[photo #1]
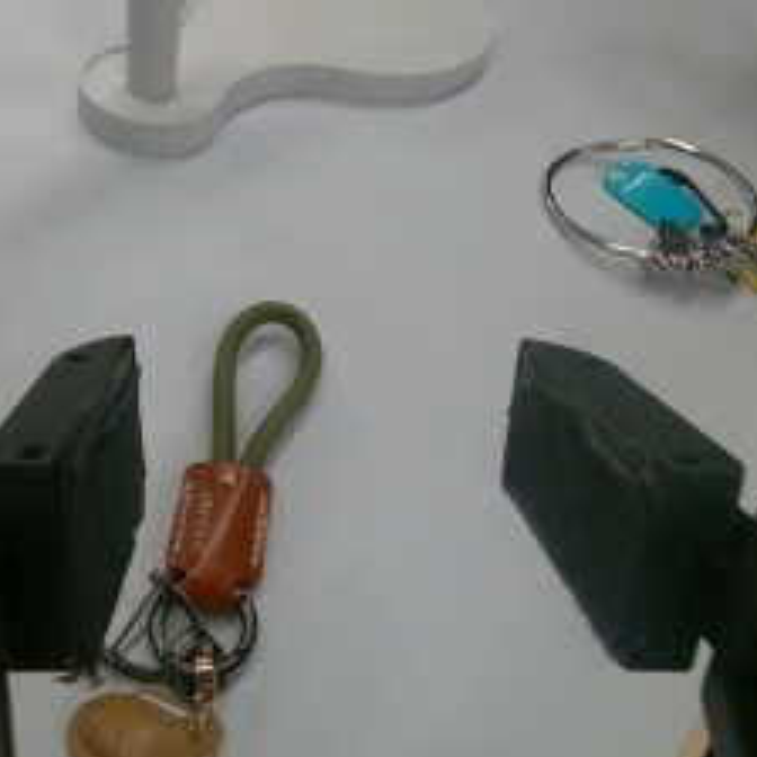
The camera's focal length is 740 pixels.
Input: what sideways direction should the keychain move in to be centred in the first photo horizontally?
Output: Right
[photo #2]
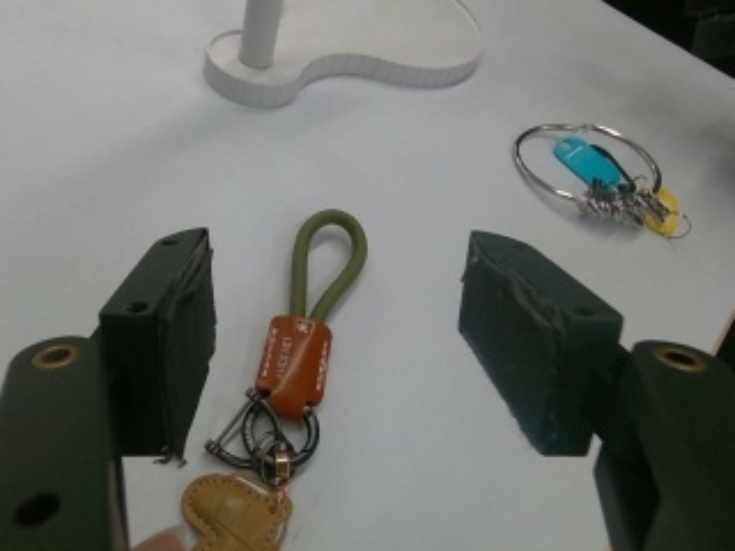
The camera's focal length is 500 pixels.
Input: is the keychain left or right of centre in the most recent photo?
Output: Right
